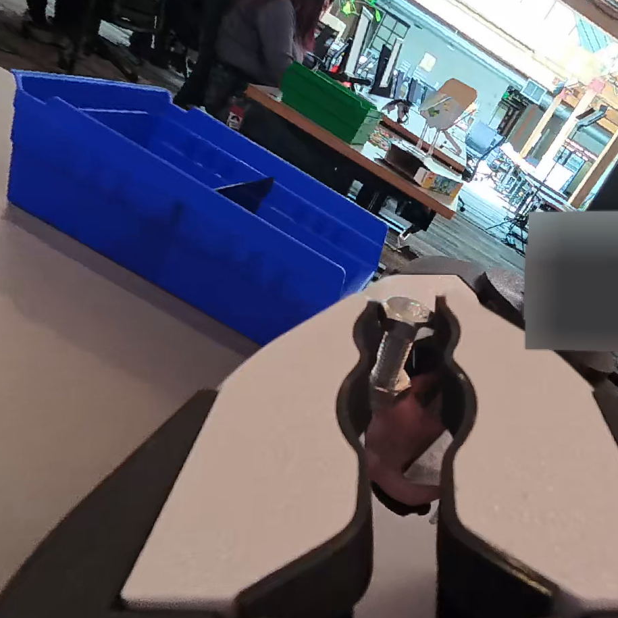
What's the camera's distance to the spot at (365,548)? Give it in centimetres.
7.3 cm
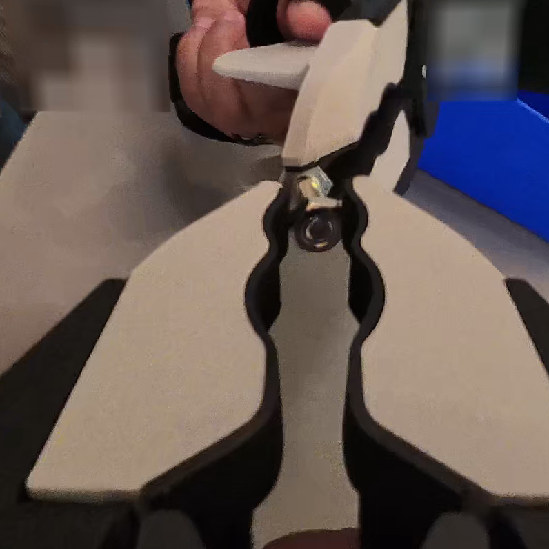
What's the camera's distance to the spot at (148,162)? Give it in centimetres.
30.3 cm
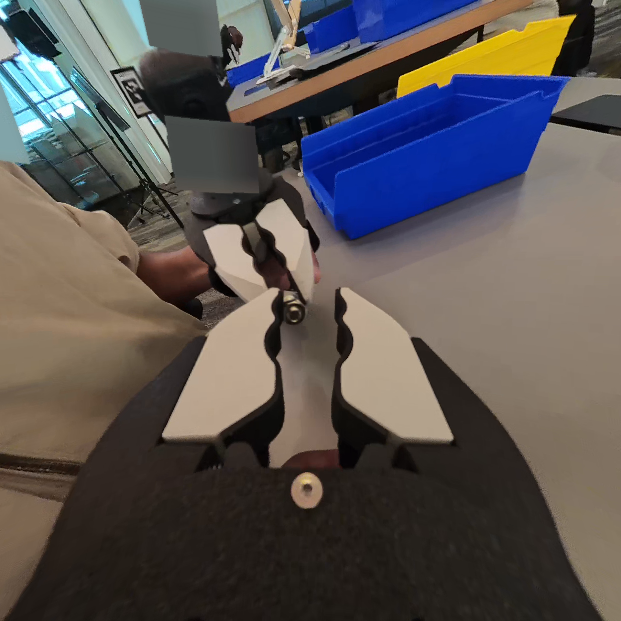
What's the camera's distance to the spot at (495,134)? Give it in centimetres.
31.1 cm
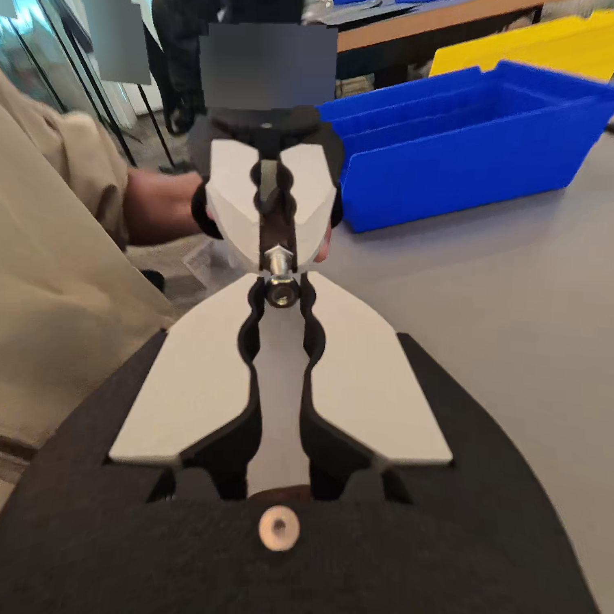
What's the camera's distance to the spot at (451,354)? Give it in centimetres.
27.4 cm
